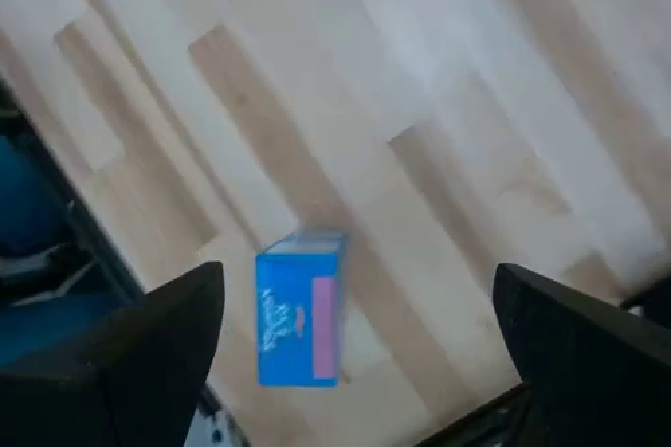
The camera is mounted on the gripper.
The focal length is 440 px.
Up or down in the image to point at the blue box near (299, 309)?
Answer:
Down
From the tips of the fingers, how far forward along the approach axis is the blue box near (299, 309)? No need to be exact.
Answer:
About 94mm
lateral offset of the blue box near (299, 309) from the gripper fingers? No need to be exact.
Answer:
Left 22mm
